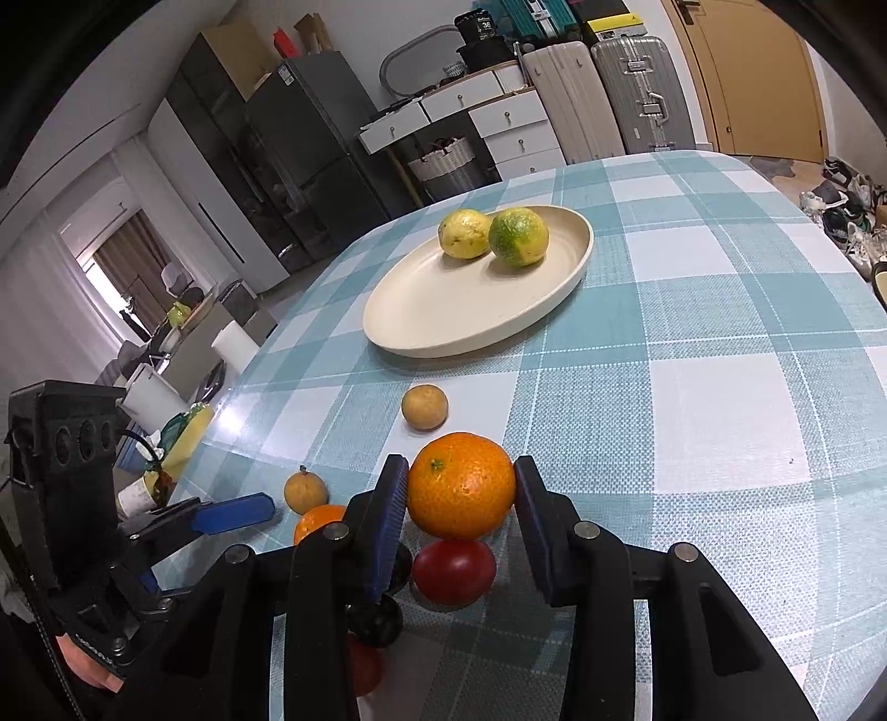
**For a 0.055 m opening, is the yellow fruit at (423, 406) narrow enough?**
yes

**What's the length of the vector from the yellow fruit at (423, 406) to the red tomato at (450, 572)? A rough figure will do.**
0.09 m

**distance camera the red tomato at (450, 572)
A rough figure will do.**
0.11 m

